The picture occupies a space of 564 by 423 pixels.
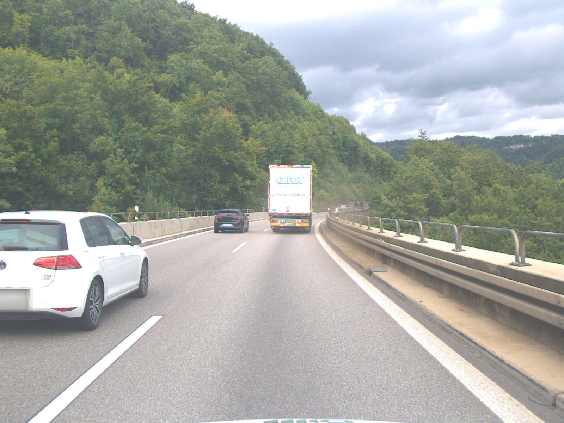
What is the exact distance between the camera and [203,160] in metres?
78.6

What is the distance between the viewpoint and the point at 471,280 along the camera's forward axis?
787cm

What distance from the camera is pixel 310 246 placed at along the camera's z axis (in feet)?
76.6

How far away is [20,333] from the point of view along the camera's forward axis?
5421 mm

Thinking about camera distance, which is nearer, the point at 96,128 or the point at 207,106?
the point at 96,128

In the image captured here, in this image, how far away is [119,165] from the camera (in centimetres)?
5731

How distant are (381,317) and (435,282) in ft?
8.17

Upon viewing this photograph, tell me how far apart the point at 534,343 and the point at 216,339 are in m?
3.50

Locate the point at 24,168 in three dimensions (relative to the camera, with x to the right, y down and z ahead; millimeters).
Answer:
(-22017, -3492, 48549)

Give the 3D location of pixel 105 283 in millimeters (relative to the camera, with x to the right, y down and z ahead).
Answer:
(-2293, 887, 7390)

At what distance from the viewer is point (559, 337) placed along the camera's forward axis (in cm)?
571

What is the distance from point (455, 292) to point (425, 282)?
1831mm

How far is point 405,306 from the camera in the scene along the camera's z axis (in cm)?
915

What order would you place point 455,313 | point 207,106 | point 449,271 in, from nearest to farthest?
point 455,313 < point 449,271 < point 207,106

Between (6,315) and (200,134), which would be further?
(200,134)

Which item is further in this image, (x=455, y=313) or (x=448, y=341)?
(x=455, y=313)

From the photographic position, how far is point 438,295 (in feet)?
30.6

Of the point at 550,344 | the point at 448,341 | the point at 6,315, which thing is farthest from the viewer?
the point at 448,341

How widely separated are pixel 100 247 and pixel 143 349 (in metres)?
2.05

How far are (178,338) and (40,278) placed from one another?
5.97 ft

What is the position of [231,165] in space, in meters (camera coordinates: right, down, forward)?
(-6.59, -5.60, 73.44)

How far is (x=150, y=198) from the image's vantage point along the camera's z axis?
187 ft

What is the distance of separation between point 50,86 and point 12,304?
6414 centimetres
